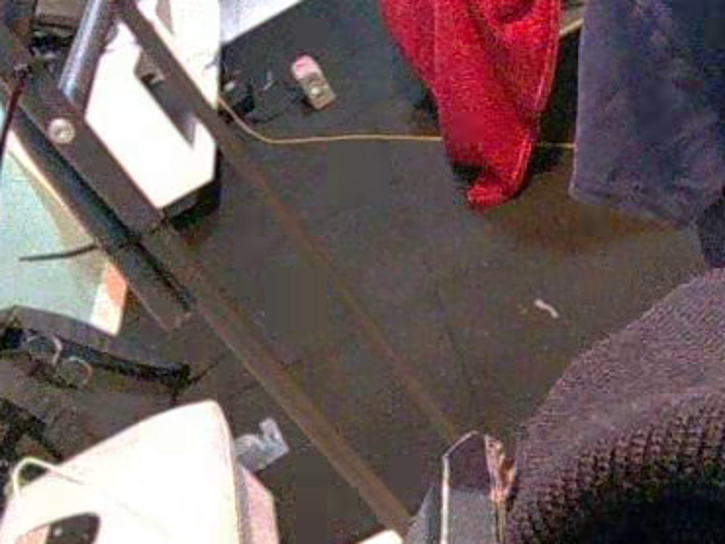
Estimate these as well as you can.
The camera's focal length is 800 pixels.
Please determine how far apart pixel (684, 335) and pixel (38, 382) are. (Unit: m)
~1.554 m.

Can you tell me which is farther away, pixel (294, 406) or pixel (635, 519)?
Pixel (294, 406).

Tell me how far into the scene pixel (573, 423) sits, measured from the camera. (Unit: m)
~0.080 m.

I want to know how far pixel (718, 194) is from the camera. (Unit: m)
~0.521 m.

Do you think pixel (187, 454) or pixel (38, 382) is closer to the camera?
Pixel (187, 454).

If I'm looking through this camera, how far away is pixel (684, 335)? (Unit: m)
~0.080 m.

